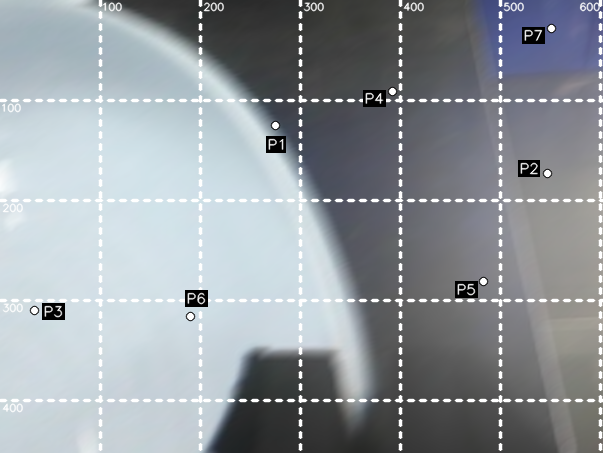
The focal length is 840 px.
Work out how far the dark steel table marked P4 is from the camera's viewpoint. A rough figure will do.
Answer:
about 45 centimeters
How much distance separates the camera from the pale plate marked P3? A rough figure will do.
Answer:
about 17 centimeters
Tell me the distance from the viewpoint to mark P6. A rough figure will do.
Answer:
about 16 centimeters
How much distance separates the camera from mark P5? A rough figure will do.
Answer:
about 34 centimeters
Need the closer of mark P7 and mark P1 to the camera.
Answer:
mark P1
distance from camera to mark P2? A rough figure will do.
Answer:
about 103 centimeters
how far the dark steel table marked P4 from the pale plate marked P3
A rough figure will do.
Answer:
about 31 centimeters
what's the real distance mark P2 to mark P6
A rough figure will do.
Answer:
about 93 centimeters
